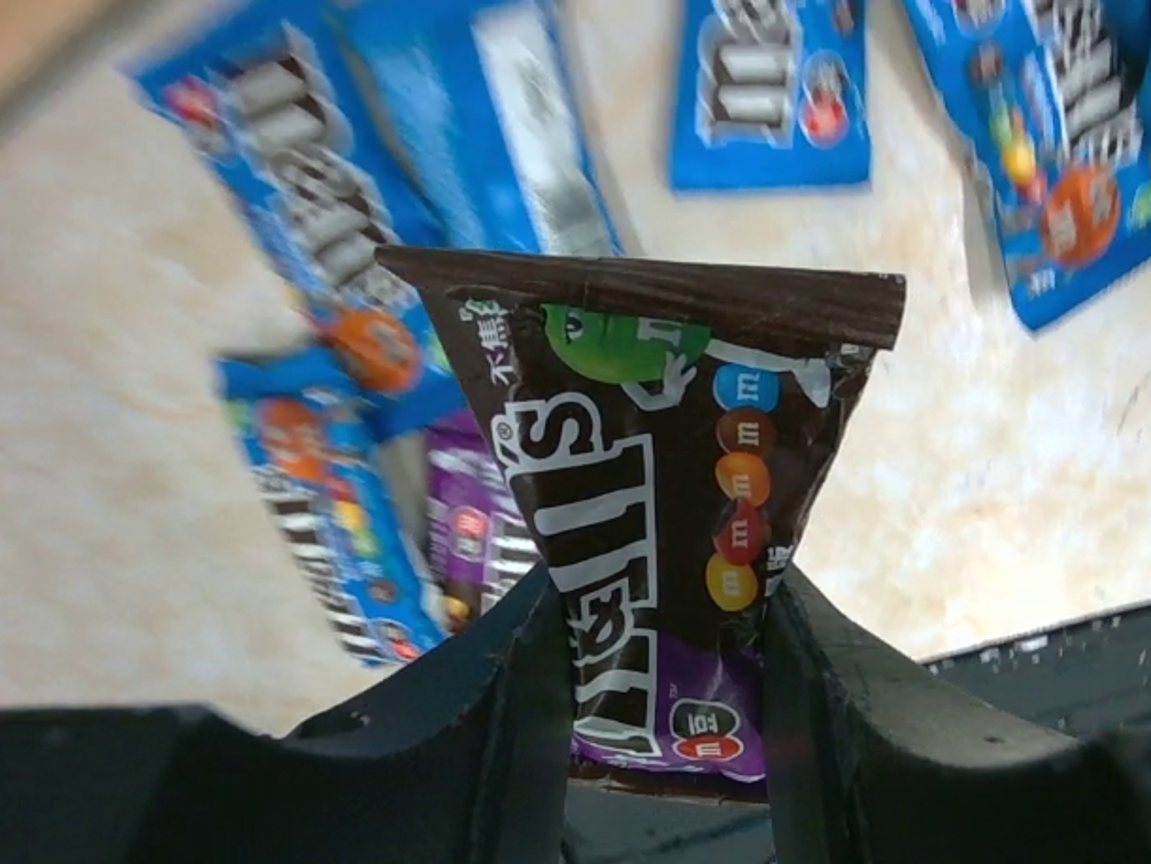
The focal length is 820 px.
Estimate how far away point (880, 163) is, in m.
0.265
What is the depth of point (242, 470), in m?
0.299
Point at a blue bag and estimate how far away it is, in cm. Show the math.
Pixel: (768, 131)
Endpoints: (676, 95), (865, 95)
Size in pixels = 865 - 676 = 189 px
True size ≈ 5.7 cm
Distance from the camera = focal length · true size / size in pixels = 820 · 5.7 / 189 = 24.7 cm
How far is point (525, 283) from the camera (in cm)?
9.6
